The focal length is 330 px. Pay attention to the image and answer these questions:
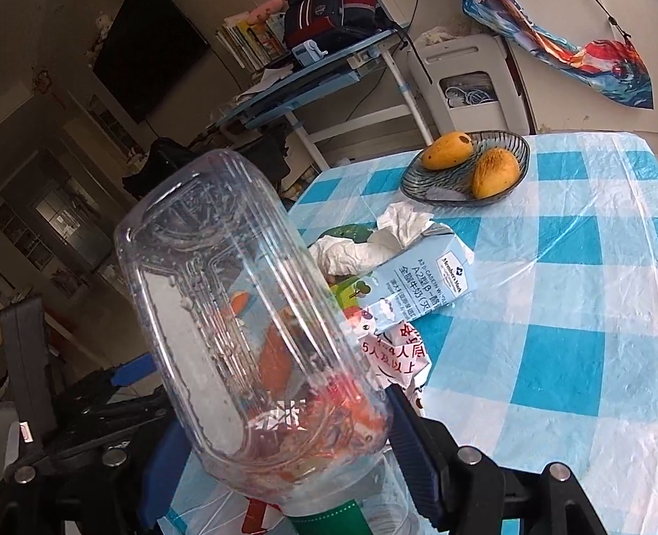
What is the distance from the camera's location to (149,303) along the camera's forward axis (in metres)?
0.092

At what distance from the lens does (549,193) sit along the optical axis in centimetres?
25.0

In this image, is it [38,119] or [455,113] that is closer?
[455,113]

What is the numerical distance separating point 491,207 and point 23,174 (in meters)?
5.212

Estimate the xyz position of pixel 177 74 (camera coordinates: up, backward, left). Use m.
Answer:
(1.296, -1.726, 0.924)

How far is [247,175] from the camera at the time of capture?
106 millimetres

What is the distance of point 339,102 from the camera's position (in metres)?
1.472

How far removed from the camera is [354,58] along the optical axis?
34.79 inches

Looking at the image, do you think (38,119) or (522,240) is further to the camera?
(38,119)

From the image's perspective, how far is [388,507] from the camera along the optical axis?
91 mm

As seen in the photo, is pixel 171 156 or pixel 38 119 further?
pixel 38 119

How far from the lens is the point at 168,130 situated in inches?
88.71

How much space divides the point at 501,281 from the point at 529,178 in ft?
0.464

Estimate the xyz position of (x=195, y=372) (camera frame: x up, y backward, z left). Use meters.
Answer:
(-0.030, -0.087, 0.038)

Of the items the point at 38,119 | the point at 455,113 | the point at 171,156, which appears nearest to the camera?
the point at 171,156

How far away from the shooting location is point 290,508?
0.080 metres

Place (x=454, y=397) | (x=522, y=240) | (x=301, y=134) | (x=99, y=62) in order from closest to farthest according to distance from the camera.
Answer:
(x=454, y=397), (x=522, y=240), (x=301, y=134), (x=99, y=62)

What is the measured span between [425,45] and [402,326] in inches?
44.55

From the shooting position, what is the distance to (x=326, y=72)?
95.9 centimetres

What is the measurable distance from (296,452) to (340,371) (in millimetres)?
26

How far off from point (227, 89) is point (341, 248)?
74.69 inches

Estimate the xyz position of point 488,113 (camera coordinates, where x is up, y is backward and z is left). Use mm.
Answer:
(565, -997, -580)

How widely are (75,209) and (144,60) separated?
3.254 metres
